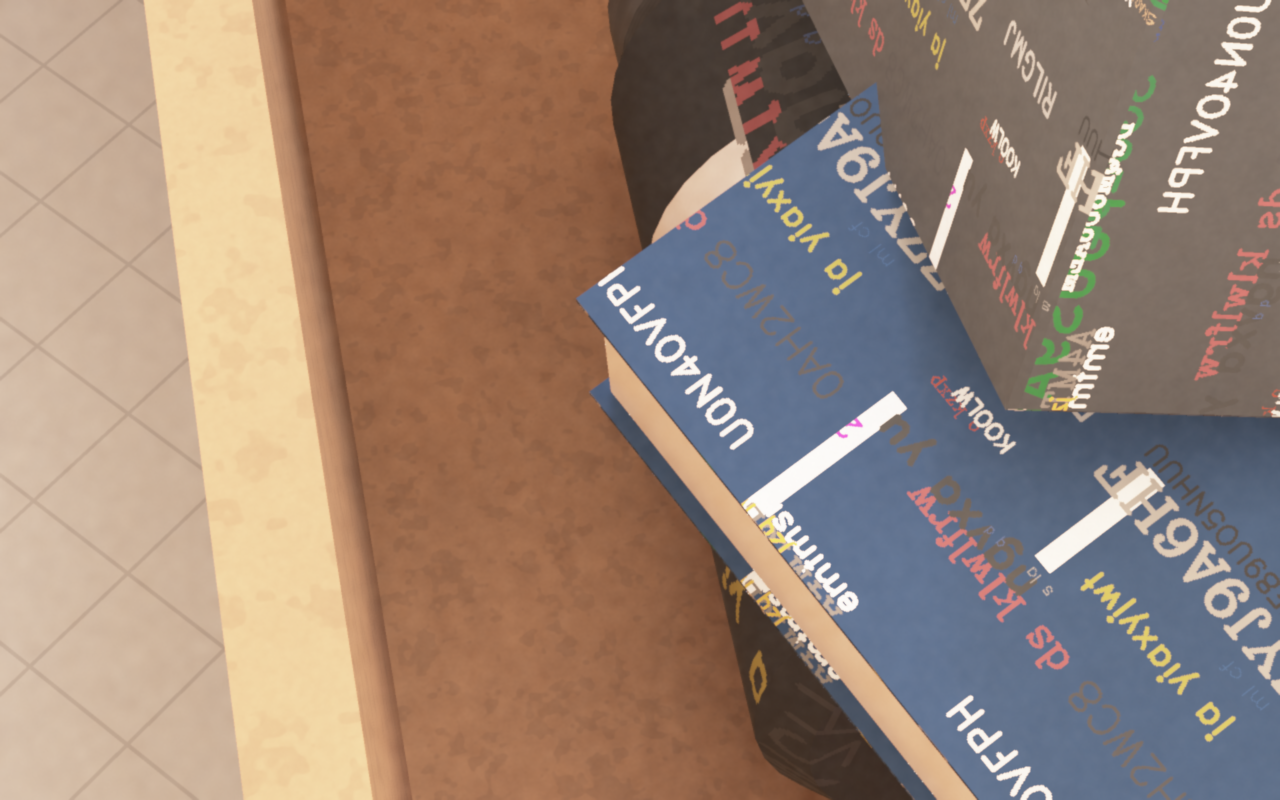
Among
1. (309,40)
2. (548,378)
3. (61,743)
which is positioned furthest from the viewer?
(309,40)

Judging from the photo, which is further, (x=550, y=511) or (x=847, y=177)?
(x=550, y=511)

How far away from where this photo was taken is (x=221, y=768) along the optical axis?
43.1 centimetres

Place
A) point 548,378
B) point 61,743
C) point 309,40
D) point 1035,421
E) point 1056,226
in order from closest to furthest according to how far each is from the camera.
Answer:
point 1056,226 → point 1035,421 → point 61,743 → point 548,378 → point 309,40

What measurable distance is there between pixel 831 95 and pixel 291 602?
0.571 ft

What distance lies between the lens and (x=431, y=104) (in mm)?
494

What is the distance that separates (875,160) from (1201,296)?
48 mm

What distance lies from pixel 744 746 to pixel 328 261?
0.107 metres

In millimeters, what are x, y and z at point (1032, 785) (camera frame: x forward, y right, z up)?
(302, 39, -39)

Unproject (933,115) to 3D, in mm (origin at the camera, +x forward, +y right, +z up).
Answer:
(311, 30, 29)

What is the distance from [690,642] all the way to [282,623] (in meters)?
0.192

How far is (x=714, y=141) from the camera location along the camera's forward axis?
1.354ft

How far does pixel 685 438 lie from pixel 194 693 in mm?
136

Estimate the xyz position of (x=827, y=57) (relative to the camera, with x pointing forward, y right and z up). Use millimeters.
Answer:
(409, 25, 46)

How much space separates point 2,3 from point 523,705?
0.164 m

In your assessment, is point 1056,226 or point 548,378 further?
point 548,378

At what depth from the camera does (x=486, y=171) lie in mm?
486

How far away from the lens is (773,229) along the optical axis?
0.321 m

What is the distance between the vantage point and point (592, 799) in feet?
1.391

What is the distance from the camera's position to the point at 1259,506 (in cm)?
31.0

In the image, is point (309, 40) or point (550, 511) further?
point (309, 40)

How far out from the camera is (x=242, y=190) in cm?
27.4

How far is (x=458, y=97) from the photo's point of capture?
49.4cm
